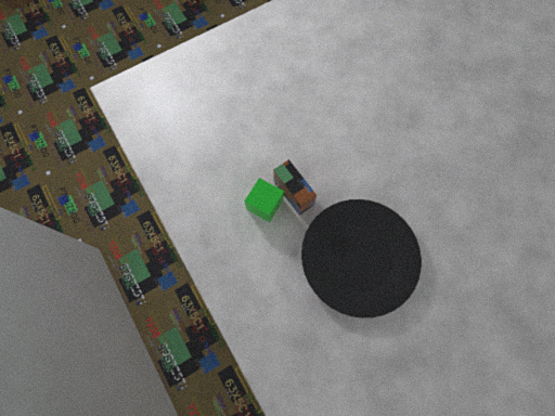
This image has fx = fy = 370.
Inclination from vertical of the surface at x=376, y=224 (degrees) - 70°
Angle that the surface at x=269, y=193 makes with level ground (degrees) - 0°
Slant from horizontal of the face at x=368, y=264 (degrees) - 0°
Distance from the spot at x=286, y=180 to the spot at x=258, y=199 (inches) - 2 inches
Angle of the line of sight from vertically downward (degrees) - 17°
